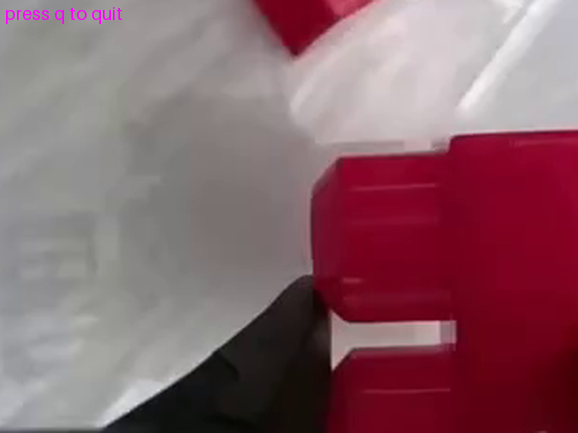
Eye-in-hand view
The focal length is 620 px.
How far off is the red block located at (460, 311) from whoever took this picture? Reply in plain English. I'd estimate 3.2 inches.
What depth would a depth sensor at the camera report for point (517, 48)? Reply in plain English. Looks like 6.0 inches.
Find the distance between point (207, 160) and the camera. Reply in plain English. Roughly 5.6 inches from the viewpoint.
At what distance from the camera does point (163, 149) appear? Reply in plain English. The depth is 5.6 inches.
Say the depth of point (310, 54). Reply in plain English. 5.7 inches.
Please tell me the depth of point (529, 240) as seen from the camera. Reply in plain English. Roughly 3.1 inches from the viewpoint.
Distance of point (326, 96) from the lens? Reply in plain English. Point (326, 96) sits about 5.8 inches away.
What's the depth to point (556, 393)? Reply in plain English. Somewhere near 3.1 inches.
